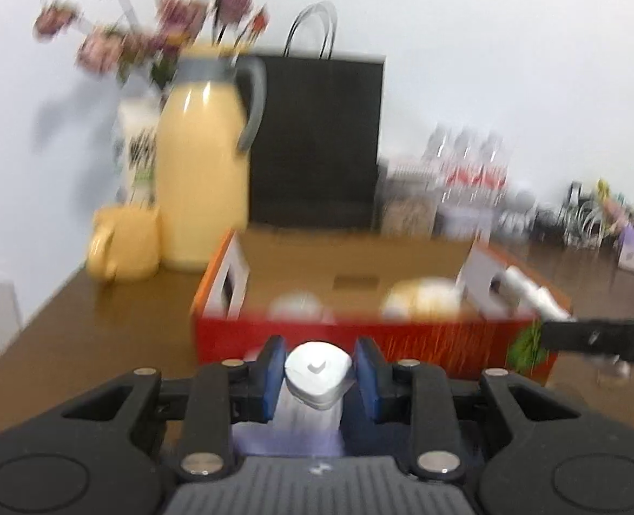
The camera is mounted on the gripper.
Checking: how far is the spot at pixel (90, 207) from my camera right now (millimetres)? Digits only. 755
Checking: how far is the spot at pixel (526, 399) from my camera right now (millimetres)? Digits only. 85
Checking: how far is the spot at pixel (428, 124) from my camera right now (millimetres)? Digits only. 795
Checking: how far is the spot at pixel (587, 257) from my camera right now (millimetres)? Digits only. 728
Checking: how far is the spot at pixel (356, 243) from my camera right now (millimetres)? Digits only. 519
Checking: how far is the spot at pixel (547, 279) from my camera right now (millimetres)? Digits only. 599
